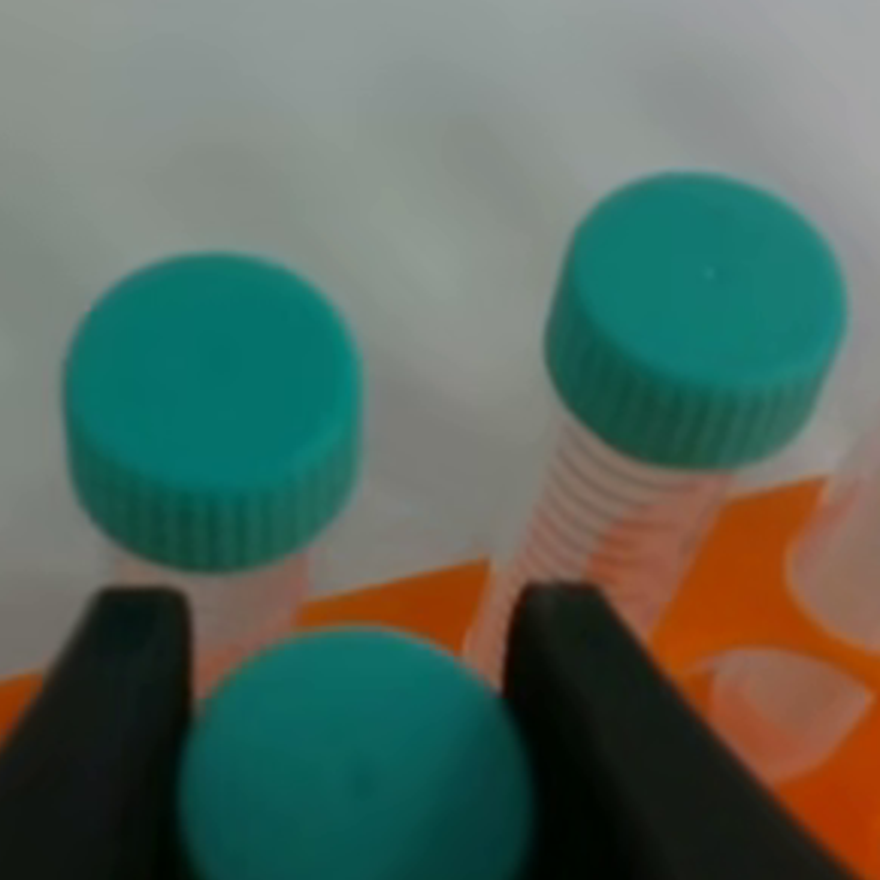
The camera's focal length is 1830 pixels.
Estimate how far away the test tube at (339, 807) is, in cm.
10.3
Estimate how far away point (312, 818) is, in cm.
10.2
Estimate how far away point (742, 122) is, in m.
0.305
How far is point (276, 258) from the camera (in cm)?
27.8
